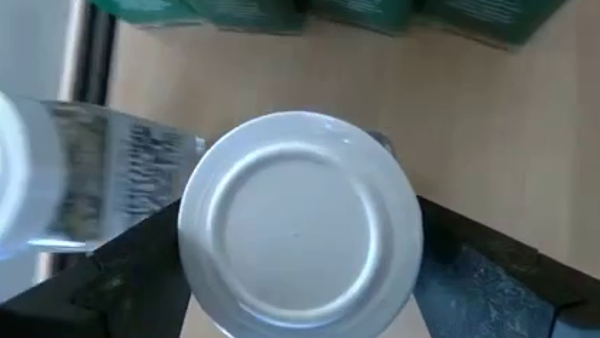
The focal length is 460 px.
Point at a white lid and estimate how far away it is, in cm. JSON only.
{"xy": [300, 224], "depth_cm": 8.0}
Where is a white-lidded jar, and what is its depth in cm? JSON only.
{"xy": [14, 174], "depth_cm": 9.9}
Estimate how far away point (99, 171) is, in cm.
12.3
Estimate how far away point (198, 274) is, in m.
0.081
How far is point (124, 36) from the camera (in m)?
0.217
